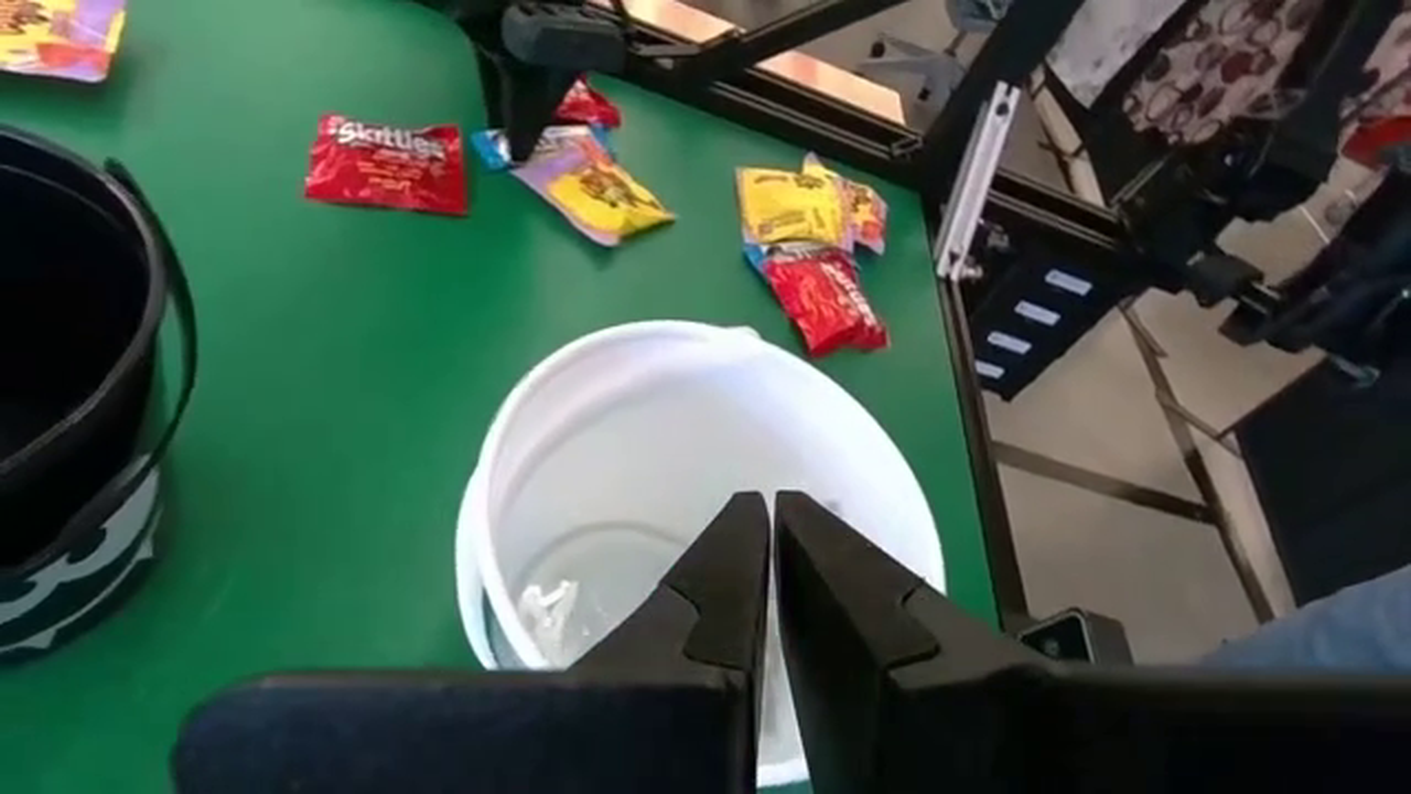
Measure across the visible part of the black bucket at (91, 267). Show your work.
Actual size ≈ 14.1 cm
Opposite edges: (98, 168), (98, 618)
Size in the image = 618 − 168 = 450 px
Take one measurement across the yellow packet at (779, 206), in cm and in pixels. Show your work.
Actual size ≈ 7.0 cm
Opposite edges: (741, 206), (841, 206)
Size in the image = 841 − 741 = 100 px
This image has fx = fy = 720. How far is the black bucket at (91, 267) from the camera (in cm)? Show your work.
Depth = focal length × actual size / size in the image = 720 × 14.1 / 450 = 22.6 cm
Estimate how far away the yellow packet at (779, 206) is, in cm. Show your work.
Depth = focal length × actual size / size in the image = 720 × 7.0 / 100 = 50.4 cm
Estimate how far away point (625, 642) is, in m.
0.06
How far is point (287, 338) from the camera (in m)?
0.33
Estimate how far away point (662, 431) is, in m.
0.28
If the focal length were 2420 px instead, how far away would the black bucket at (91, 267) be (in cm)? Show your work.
Depth = focal length × actual size / size in the image = 2420 × 14.1 / 450 = 75.8 cm
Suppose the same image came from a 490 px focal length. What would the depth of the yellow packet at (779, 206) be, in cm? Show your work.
Depth = focal length × actual size / size in the image = 490 × 7.0 / 100 = 34.3 cm
